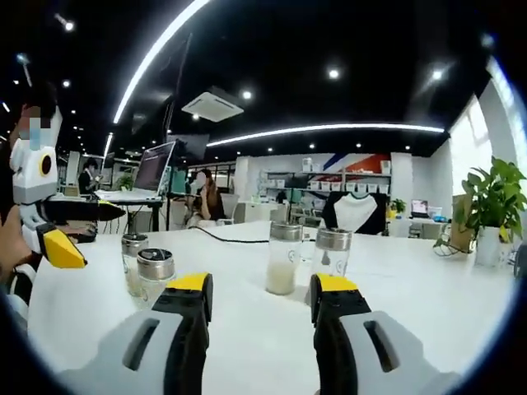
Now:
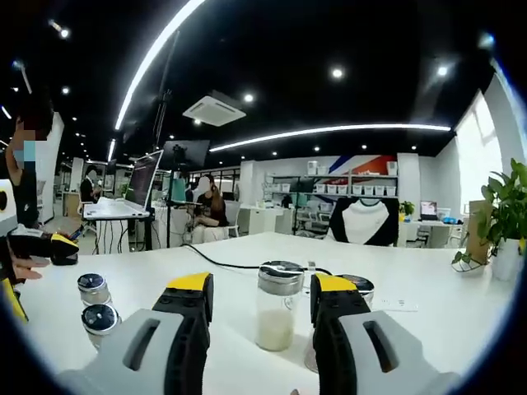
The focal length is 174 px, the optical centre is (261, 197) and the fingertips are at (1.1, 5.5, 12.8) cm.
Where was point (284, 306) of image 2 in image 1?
[288, 259]
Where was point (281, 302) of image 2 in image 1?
[286, 256]
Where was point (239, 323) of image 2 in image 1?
[248, 278]
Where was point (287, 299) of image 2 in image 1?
[290, 253]
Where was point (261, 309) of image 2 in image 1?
[270, 261]
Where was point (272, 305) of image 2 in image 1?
[279, 259]
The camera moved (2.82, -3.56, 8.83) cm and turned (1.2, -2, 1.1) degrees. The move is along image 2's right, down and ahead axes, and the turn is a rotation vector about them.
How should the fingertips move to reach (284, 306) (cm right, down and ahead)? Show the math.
Match in image 1: (288, 259)
Lens distortion: too large to triangulate
Estimated depth ≈ 16.5 cm
Right of the camera ≈ 2.5 cm
Down from the camera ≈ 12.1 cm
Offset = (right, down, depth) - fingertips = (2.5, 12.1, 16.5) - (1.1, 5.5, 12.8) = (1.4, 6.6, 3.7) cm
Between the fingers? no
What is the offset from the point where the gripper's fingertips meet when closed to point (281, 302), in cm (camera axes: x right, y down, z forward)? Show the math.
Match in image 1: (286, 256)
Lens distortion: too large to triangulate
Estimated depth ≈ 16.5 cm
Right of the camera ≈ 2.1 cm
Down from the camera ≈ 11.5 cm
Offset = (right, down, depth) - fingertips = (2.1, 11.5, 16.5) - (1.1, 5.5, 12.8) = (1.0, 6.0, 3.7) cm
Between the fingers? no
